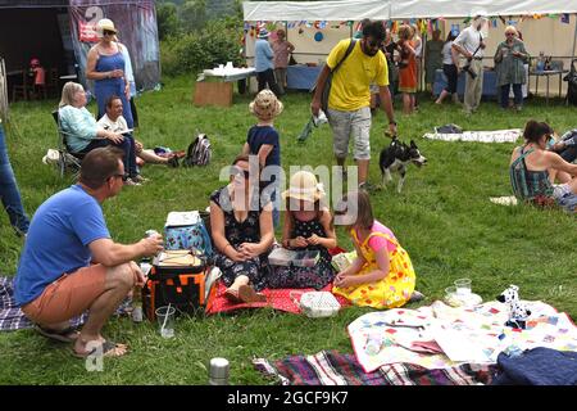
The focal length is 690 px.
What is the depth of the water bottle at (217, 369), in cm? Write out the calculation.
Edges: (219, 357), (219, 385)
Real size ~ 11.8 cm
Size in pixels = 385 - 357 = 28 px
Depth = focal length * real size / size in pixels = 690 * 11.8 / 28 = 290.8 cm
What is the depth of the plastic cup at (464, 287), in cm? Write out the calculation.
Edges: (463, 278), (463, 295)
Real size ~ 11.5 cm
Size in pixels = 295 - 278 = 17 px
Depth = focal length * real size / size in pixels = 690 * 11.5 / 17 = 466.8 cm
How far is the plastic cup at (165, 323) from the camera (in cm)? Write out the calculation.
Edges: (164, 305), (170, 338)
Real size ~ 19.0 cm
Size in pixels = sqrt((170 - 164)**2 + (338 - 305)**2) = 34 px
Depth = focal length * real size / size in pixels = 690 * 19.0 / 34 = 385.6 cm
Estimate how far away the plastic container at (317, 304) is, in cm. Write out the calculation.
Edges: (298, 304), (340, 304)
Real size ~ 26.3 cm
Size in pixels = 340 - 298 = 42 px
Depth = focal length * real size / size in pixels = 690 * 26.3 / 42 = 432.1 cm
